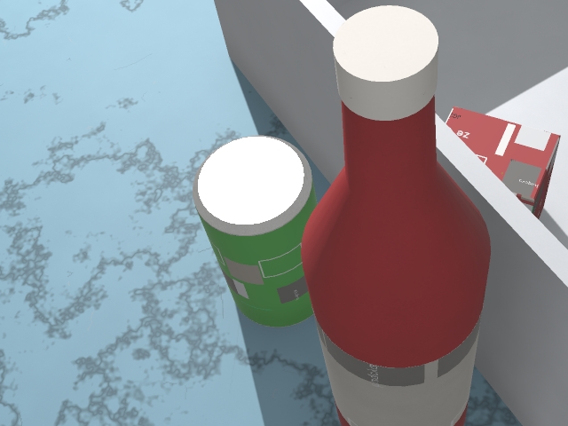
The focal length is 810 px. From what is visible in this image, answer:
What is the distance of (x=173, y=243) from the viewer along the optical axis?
0.566 meters

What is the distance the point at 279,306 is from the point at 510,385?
0.141 meters

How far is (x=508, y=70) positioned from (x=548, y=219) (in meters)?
0.133

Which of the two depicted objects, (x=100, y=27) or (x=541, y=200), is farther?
(x=100, y=27)

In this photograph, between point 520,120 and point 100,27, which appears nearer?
point 520,120

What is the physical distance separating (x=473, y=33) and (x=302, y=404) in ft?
1.058

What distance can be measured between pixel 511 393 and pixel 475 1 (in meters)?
0.335

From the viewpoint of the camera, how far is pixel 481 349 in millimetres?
462

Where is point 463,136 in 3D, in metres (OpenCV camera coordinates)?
(0.107, -0.046, 0.482)

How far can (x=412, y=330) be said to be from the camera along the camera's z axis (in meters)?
0.307

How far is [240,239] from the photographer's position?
0.425 metres

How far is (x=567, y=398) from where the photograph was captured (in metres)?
0.385

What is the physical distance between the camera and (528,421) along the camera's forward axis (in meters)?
0.452

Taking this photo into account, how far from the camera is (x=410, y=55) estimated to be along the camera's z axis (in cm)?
22.8

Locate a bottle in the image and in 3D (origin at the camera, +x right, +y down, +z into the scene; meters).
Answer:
(395,238), at (0.039, 0.009, 0.283)

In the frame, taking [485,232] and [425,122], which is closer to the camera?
[425,122]

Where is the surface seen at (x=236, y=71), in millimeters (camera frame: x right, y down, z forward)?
(-38, -114, 647)

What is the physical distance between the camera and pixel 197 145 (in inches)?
24.05

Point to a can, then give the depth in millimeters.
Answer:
[259,224], 419 millimeters
